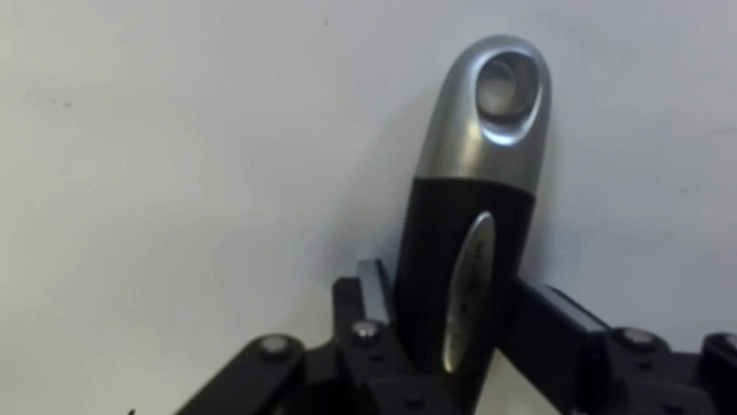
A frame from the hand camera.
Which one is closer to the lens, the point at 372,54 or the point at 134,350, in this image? The point at 372,54
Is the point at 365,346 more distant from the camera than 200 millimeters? No
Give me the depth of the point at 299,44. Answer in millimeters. 155 millimeters
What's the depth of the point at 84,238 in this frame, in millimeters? 172 millimeters
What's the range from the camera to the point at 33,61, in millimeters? 161 millimeters
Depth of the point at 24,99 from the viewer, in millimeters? 163 millimeters
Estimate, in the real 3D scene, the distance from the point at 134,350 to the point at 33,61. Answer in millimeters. 87 millimeters
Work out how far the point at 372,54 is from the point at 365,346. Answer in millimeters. 74 millimeters
